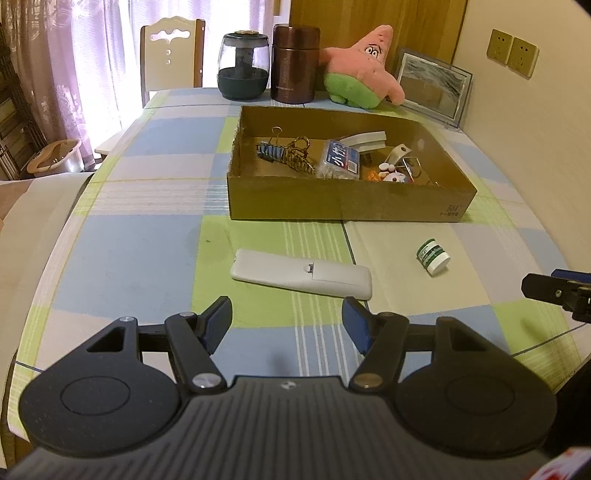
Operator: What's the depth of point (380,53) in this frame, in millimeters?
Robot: 559
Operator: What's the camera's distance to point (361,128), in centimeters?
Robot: 47.3
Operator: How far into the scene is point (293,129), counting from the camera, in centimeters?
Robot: 47.0
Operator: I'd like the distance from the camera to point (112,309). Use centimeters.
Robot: 23.4
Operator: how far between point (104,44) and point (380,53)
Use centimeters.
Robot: 151.7
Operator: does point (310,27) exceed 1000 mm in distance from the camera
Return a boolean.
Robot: false
